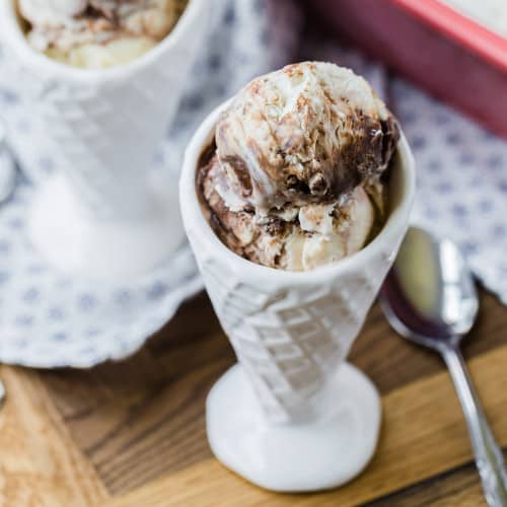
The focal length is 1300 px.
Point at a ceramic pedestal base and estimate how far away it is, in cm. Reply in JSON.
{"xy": [295, 442], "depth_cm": 51.0}
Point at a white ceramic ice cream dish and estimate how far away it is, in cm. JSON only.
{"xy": [292, 349], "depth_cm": 44.4}
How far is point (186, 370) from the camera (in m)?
0.532
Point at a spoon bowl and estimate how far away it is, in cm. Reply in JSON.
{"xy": [430, 291], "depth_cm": 53.7}
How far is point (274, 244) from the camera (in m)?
0.413
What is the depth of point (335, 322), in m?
0.434
